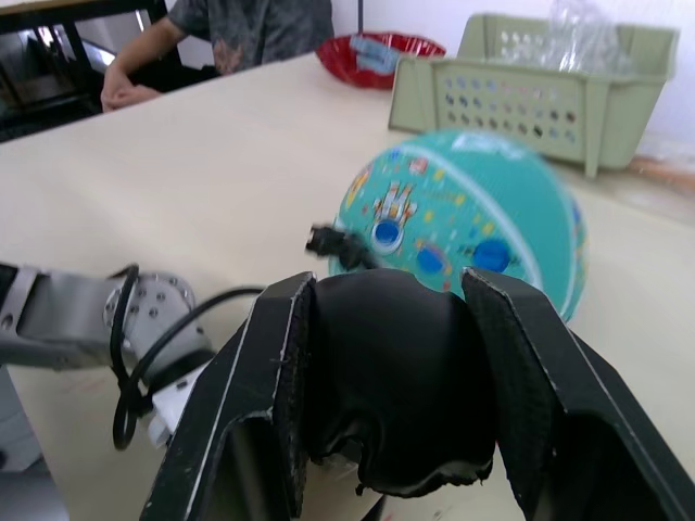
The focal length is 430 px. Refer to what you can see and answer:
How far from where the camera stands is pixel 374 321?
81mm

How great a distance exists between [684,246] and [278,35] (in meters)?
1.007

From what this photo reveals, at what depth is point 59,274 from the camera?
289mm

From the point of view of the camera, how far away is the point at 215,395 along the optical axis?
0.195ft

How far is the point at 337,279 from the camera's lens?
0.313ft

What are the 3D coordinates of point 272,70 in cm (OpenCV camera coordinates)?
(-15.1, -38.2, 86.3)

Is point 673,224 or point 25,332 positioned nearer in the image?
point 25,332

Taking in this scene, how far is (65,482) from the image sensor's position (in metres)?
0.276

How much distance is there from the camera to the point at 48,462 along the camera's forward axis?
28.7cm

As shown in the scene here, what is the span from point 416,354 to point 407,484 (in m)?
0.021

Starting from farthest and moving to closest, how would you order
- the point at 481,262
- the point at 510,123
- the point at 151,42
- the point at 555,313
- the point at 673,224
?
the point at 151,42
the point at 510,123
the point at 673,224
the point at 481,262
the point at 555,313

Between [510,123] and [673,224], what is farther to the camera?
[510,123]

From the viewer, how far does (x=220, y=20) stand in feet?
4.133

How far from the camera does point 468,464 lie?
73 mm

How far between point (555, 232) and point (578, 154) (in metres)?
0.325

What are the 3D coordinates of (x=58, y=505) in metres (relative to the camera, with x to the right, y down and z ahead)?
(-0.183, 0.158, 0.267)

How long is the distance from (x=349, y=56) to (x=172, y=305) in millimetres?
689

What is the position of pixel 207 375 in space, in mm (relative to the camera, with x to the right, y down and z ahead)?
(-20, 17, 63)

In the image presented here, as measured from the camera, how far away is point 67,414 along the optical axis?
1.024 ft

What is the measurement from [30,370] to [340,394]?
0.375 m

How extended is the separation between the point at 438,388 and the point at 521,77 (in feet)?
1.706

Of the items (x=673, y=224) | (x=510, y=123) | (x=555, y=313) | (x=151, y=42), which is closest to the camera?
(x=555, y=313)

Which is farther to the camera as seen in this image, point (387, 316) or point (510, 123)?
point (510, 123)
